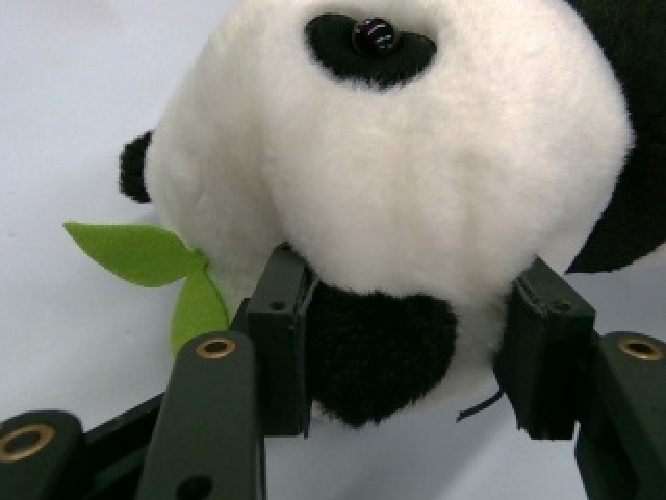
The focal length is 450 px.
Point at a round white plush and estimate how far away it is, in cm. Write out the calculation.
Location: (429, 180)
Opposite edges: (195, 66), (583, 238)
Size in the image = sqrt((583 - 195)**2 + (238 - 66)**2) = 424 px
Physical size ~ 9.5 cm
Depth = focal length * physical size / size in the image = 450 * 9.5 / 424 = 10.1 cm
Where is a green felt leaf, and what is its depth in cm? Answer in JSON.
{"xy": [146, 263], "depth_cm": 13.7}
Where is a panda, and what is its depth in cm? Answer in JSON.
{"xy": [438, 140], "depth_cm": 9.8}
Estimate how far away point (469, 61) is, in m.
0.099
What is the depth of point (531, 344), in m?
0.077
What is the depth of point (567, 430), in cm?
7.9
